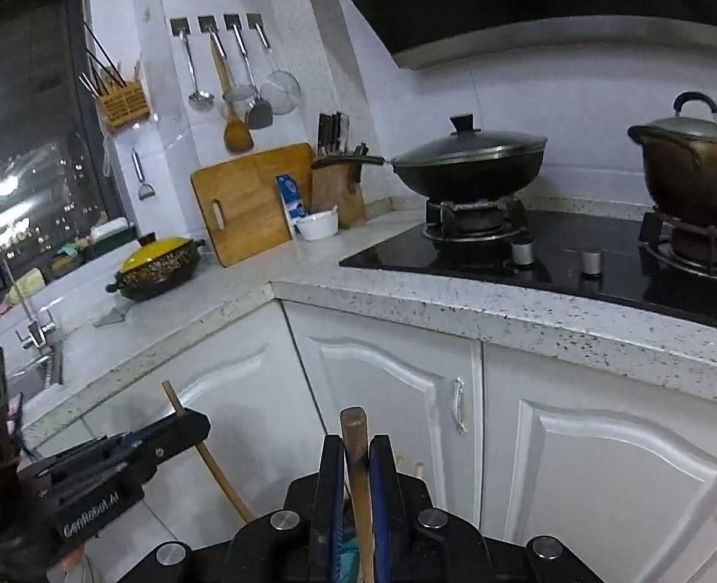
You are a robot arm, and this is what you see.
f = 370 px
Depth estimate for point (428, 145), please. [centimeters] Roughly 68.4 cm.
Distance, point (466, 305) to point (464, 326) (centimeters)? It comes to 2.6 cm.
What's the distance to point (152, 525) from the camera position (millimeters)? The camera is 562 mm from point (152, 525).
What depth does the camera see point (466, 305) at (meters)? Its depth is about 0.422 m.
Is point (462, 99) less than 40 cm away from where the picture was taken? No.
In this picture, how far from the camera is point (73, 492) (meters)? I'd estimate 0.102 m.
